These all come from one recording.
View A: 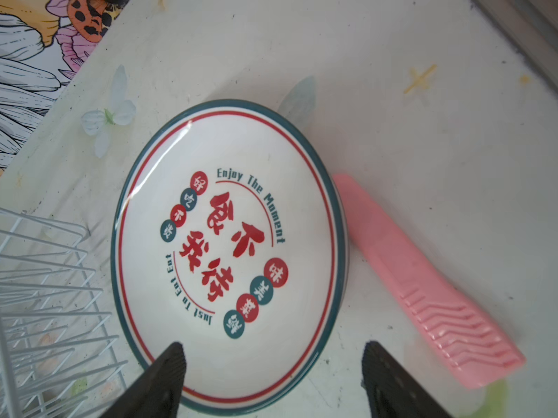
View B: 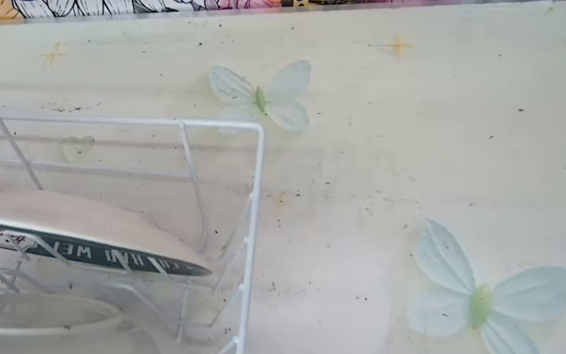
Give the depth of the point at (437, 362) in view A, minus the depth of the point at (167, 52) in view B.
-35.2 centimeters
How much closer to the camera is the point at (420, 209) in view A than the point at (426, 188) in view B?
25.6 centimeters
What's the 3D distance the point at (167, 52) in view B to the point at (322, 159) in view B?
20.6 centimeters
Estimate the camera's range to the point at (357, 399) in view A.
15.5 centimeters
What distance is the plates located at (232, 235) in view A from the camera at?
17.6 centimeters
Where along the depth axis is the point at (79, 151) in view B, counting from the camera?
43.6 centimeters
